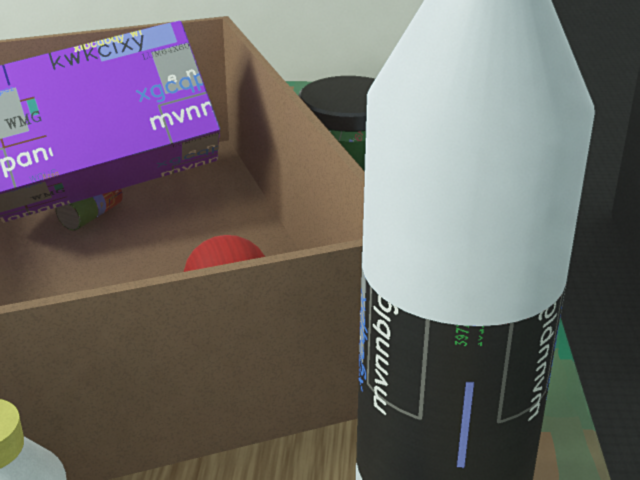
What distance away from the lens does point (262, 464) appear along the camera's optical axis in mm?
514

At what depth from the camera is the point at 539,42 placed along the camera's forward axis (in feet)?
1.074

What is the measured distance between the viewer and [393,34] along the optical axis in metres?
0.979

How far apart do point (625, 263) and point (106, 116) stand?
5.949 feet

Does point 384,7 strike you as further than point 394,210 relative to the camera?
Yes

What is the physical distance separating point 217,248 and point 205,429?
0.126 meters

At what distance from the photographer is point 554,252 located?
36.1 centimetres

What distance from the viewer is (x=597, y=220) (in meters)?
2.417

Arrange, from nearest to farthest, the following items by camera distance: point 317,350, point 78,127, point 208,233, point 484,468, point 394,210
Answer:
1. point 394,210
2. point 484,468
3. point 317,350
4. point 78,127
5. point 208,233

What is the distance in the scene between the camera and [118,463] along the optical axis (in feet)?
1.643

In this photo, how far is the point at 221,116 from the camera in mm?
854

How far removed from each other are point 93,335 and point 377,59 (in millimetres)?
616

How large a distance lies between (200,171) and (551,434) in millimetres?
405

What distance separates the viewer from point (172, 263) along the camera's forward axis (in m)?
0.686

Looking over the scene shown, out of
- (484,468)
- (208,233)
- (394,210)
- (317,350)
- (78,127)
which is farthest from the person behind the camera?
(208,233)

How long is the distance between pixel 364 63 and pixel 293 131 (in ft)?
1.180

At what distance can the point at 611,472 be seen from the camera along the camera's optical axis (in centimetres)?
164.8

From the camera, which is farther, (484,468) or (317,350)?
(317,350)

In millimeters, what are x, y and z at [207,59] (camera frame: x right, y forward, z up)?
(-100, 822, 161)

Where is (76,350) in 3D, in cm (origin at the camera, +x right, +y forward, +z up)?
(-12.0, 45.6, -5.5)

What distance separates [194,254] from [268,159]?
0.557ft

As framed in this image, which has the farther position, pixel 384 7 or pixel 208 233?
pixel 384 7

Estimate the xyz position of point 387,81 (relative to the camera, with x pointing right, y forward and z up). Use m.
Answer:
(0.026, 0.350, 0.060)
